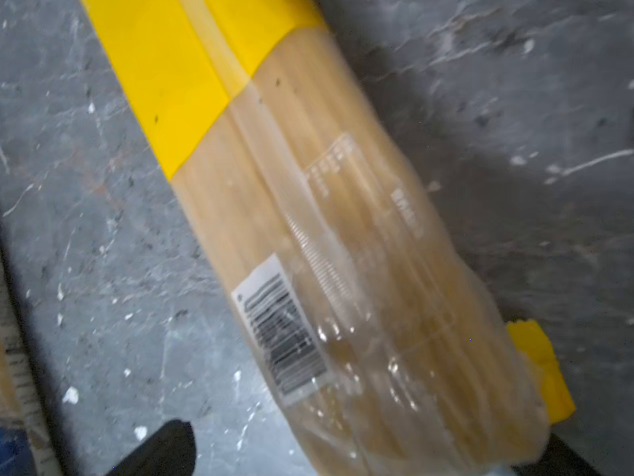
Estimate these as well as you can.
<question>Range to point column 131, row 244 in cm? Leave out the unit.</question>
<answer>17.5</answer>
<question>Hey, which is nearer the camera, point column 48, row 128 or point column 281, row 429?</question>
<answer>point column 281, row 429</answer>
<question>Which is the far one, point column 231, row 438 or point column 626, row 314?</question>
<answer>point column 231, row 438</answer>
<question>Guess how far point column 339, row 298 is from the lens. Give it in cm. Leave out the unit.</question>
<answer>8.8</answer>
